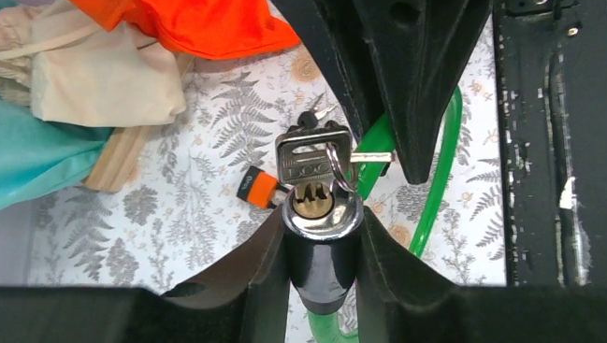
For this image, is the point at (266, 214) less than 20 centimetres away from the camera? no
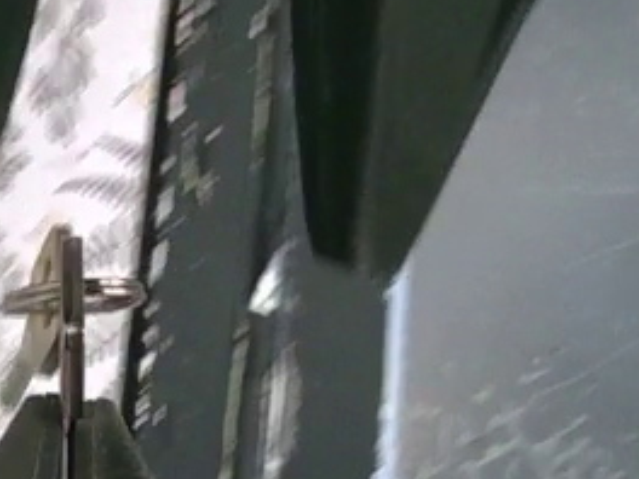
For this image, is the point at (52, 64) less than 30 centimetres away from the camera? no
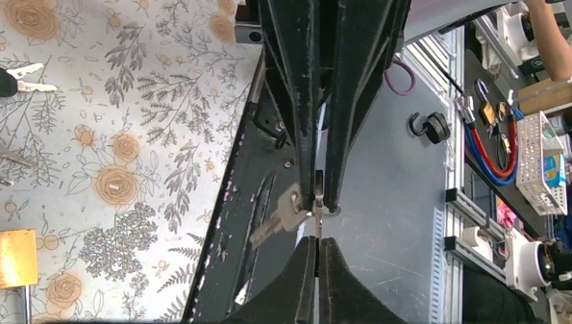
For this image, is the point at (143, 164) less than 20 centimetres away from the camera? no
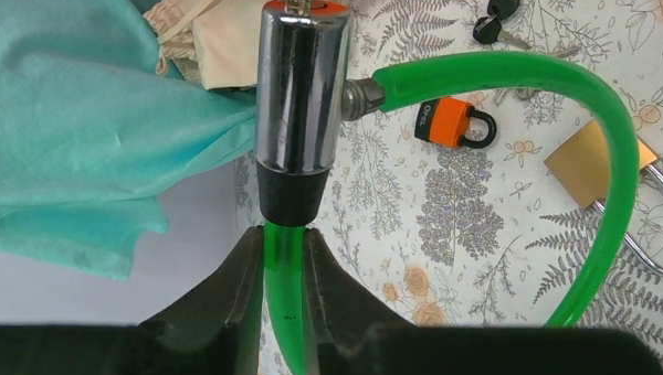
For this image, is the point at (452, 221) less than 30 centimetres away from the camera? no
